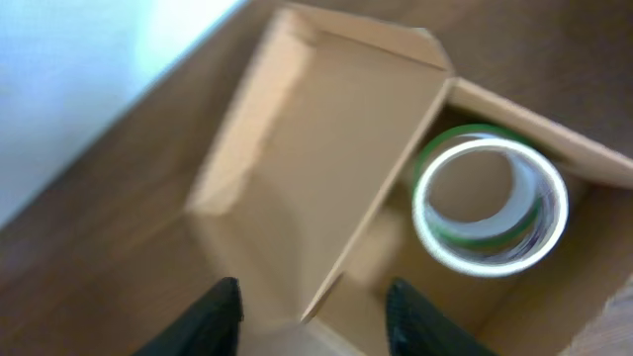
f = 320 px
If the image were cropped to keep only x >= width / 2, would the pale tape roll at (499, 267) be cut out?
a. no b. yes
a. no

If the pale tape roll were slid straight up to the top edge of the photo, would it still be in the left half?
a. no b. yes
a. no

